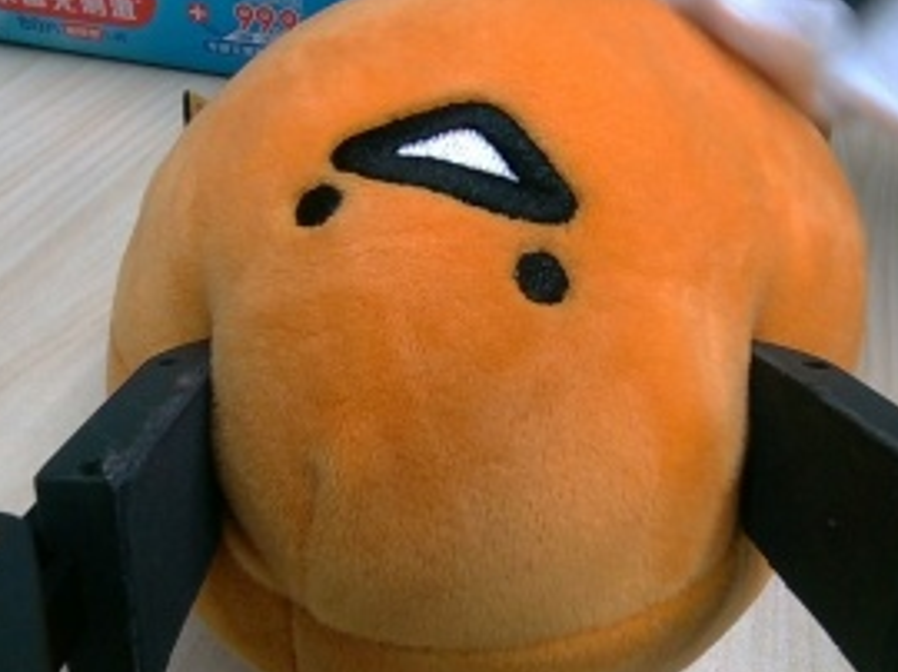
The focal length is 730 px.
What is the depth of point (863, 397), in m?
0.077
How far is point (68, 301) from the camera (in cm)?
18.5
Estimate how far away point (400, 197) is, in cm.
7.8
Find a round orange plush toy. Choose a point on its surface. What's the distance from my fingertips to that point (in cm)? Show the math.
Where the fingertips would meet: at (477, 384), depth ~ 11.4 cm
Round orange plush toy: at (497, 211), depth ~ 7.7 cm
Ahead = object depth - fingertip depth = 7.7 - 11.4 = -3.7 cm
Right of the fingertips ~ -0.1 cm
Down from the fingertips ~ -2.1 cm
Total distance = sqrt(ahead**2 + right**2 + down**2) = sqrt((-3.7)**2 + (-0.1)**2 + (-2.1)**2) = 4.3 cm
